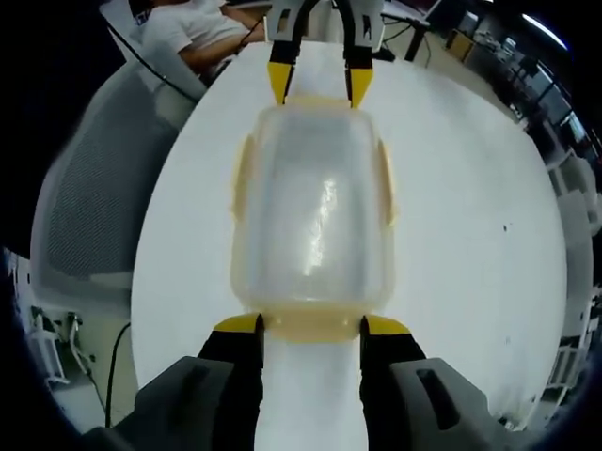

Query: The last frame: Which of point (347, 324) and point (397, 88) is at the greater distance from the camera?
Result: point (397, 88)
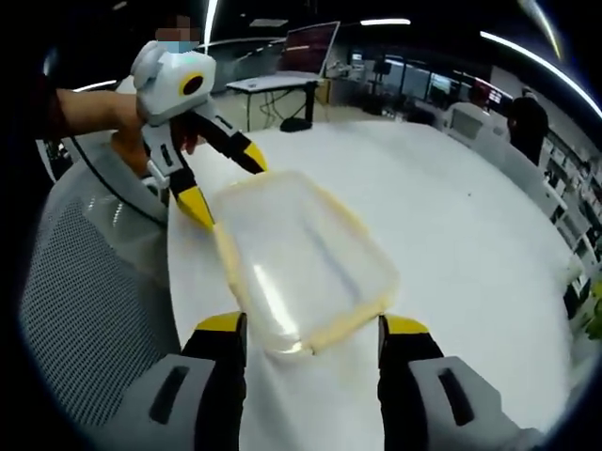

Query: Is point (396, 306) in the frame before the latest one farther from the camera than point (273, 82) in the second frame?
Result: No.
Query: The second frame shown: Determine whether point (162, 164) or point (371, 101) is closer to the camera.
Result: point (162, 164)
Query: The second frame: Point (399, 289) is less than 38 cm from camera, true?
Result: Yes.
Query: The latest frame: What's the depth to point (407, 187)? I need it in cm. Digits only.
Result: 34.4
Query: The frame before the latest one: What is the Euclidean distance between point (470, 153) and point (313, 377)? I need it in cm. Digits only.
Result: 43.9
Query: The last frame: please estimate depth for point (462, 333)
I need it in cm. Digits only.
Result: 15.1
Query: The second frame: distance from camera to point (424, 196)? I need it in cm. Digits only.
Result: 33.1
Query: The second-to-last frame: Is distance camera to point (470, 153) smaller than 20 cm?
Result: No.
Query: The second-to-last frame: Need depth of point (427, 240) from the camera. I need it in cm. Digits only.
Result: 21.5
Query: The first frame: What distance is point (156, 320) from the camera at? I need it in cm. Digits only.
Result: 17.5
